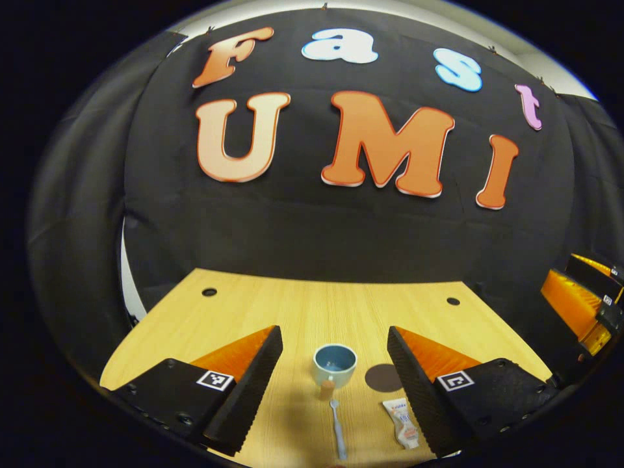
The estimated depth of the blue-lined cup near (335, 365) from the camera is 34.2 cm.
The distance from the camera to the spot at pixel (374, 177) exceeds that to the dark round coaster near (383, 377) by 25.2 cm.
Relative to the camera, the wooden desktop near (323, 305) sits at a depth of 60.3 cm.
The photo places the spot at pixel (188, 193) at a depth of 63.2 cm.
The spot at pixel (333, 86) has a depth from the camera of 46.7 cm.
A string stretched from the wooden desktop near (323, 305) to the dark round coaster near (383, 377) would measure 32.0 cm.
Of the spot at pixel (454, 340) and the spot at pixel (405, 127), the one with the larger depth is the spot at pixel (405, 127).
The distance between the lens and the spot at pixel (328, 175) is 58.1 cm.
